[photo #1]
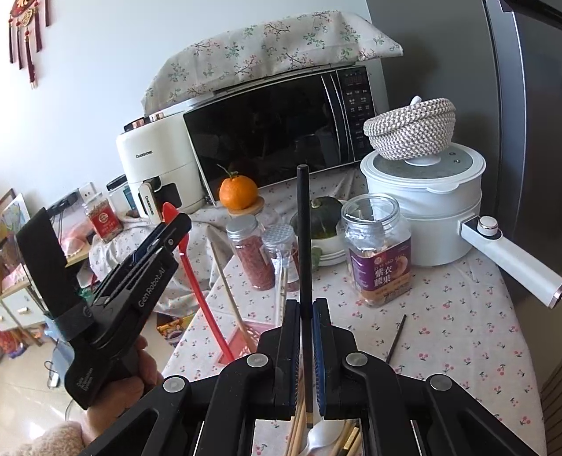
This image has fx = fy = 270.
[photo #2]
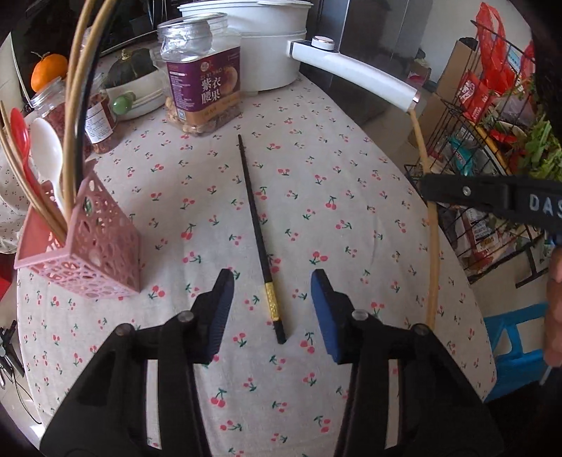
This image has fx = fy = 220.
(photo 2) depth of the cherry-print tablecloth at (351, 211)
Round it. 22 centimeters
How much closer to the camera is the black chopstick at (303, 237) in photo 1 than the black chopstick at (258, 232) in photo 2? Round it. 8 centimeters
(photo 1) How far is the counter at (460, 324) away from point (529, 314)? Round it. 49 centimeters
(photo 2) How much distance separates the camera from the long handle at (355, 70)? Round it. 23 centimeters
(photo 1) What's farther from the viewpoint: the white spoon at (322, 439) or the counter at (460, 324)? The counter
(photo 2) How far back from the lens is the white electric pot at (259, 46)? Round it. 24 centimeters
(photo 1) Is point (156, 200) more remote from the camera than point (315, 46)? Yes
